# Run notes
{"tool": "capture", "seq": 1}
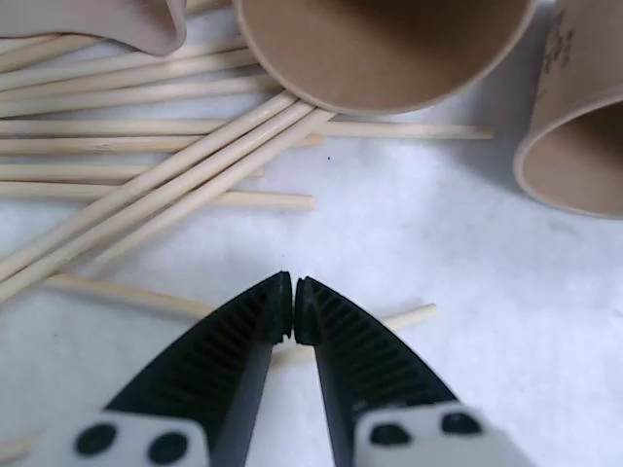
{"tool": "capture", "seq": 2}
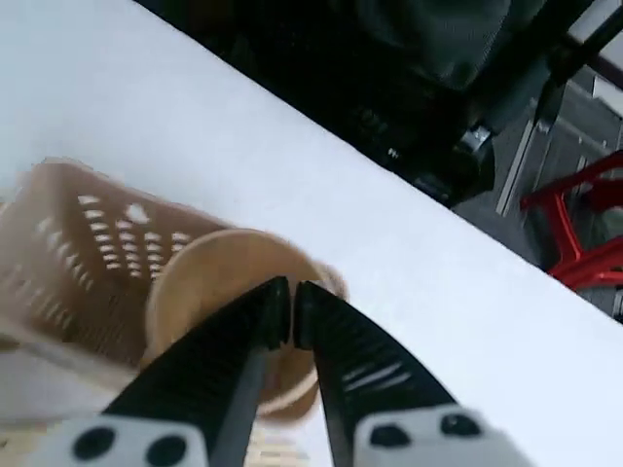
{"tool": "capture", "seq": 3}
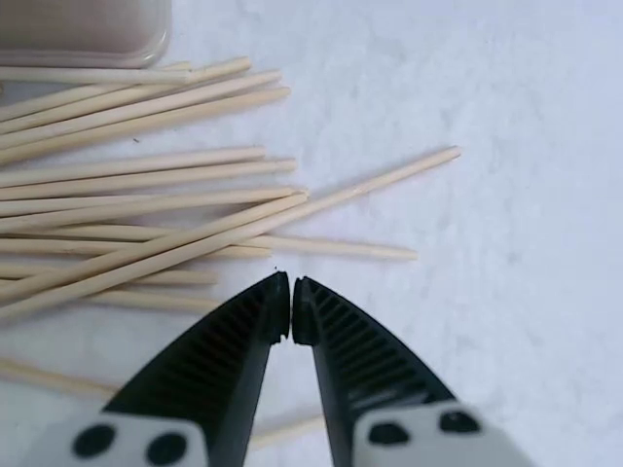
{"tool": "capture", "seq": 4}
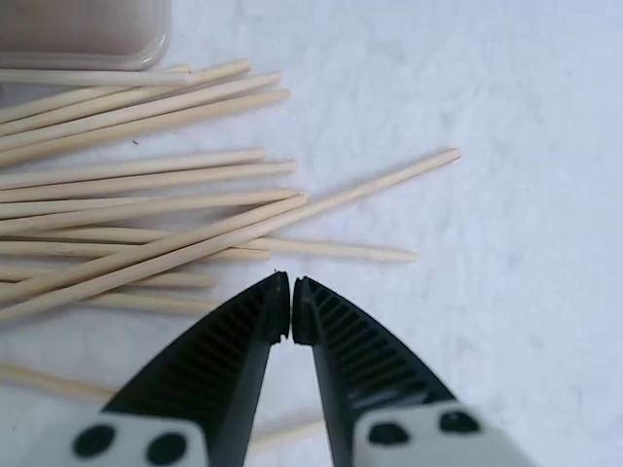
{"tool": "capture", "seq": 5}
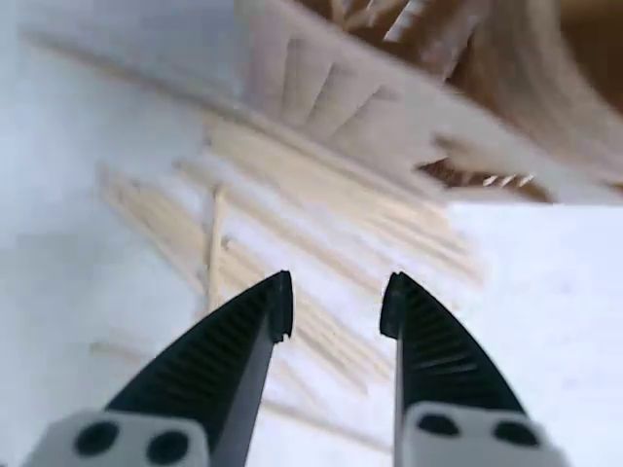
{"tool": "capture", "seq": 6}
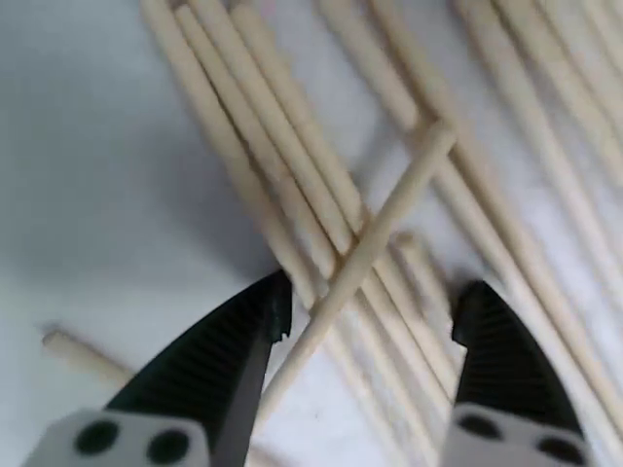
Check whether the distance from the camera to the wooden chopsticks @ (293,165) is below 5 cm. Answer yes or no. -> No
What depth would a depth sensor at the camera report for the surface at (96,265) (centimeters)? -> I'd say 11.8 cm.
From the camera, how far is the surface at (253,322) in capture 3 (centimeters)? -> Maybe 11.1 cm.
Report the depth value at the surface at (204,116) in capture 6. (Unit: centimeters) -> The surface at (204,116) in capture 6 sits about 10.0 cm away.
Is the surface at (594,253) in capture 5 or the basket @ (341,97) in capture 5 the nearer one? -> Closer: the basket @ (341,97) in capture 5
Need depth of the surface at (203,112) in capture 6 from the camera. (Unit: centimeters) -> 9.9 cm, roughly.
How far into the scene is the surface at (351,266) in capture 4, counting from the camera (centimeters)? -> About 18.5 cm.
